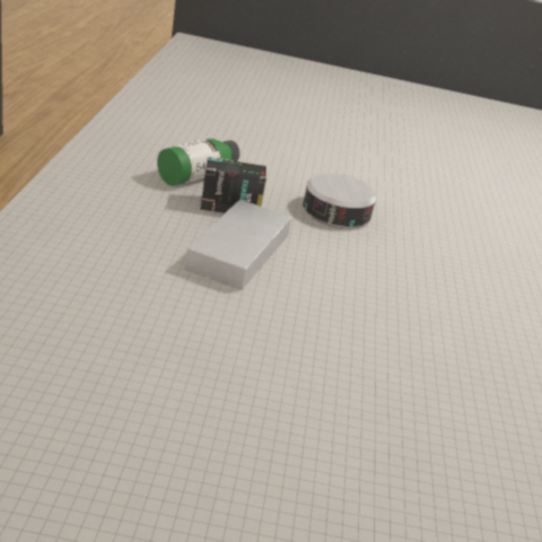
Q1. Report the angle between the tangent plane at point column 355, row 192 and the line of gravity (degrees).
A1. 90 deg

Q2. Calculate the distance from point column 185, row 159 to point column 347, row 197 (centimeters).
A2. 19.3 cm

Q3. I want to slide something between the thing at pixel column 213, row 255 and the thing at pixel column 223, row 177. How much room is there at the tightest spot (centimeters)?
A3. 1.0 cm

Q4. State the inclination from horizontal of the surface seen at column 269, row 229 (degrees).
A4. 1 deg

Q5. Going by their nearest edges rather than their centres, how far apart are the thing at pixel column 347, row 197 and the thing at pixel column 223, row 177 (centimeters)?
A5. 5.2 cm

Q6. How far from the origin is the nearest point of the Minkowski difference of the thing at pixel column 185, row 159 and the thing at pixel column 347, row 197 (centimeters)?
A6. 10.1 cm

